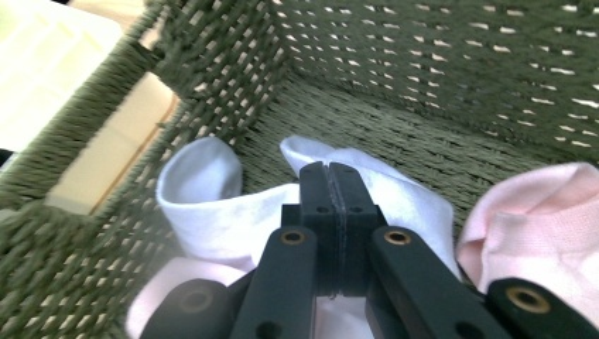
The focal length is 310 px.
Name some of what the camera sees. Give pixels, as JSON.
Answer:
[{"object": "white sock", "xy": [212, 202]}]

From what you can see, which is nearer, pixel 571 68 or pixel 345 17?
pixel 571 68

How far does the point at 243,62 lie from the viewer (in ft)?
0.668

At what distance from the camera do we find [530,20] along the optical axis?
0.121m

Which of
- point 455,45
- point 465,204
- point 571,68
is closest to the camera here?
point 571,68

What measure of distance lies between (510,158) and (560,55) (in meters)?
0.065

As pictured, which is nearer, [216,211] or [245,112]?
[216,211]

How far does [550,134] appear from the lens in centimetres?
16.2

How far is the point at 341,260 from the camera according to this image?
0.272ft

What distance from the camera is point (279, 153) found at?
0.732ft

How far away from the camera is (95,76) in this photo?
135 mm

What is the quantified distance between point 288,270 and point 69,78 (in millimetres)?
345

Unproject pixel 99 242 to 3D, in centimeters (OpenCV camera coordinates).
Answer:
(-11.1, 4.1, 16.9)

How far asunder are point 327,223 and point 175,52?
130 mm

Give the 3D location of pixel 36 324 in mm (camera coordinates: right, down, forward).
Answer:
(-137, 81, 159)

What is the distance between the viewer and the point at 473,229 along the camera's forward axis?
0.148 m

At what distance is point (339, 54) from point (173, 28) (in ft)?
0.344

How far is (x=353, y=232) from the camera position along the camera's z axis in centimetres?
8.1
